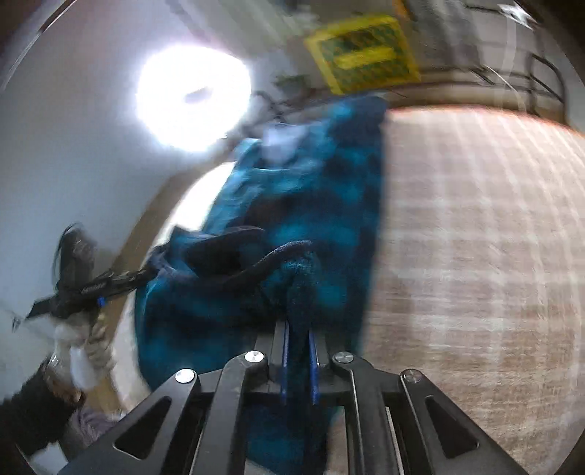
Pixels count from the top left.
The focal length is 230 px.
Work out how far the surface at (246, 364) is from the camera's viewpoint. The depth is 3 in.
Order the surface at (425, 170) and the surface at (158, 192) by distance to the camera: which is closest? It looks like the surface at (425, 170) is nearer.
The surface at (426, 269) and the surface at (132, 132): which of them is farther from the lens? The surface at (132, 132) is more distant.
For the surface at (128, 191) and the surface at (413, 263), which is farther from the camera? The surface at (128, 191) sits farther back.
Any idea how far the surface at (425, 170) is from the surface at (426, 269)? 5 in
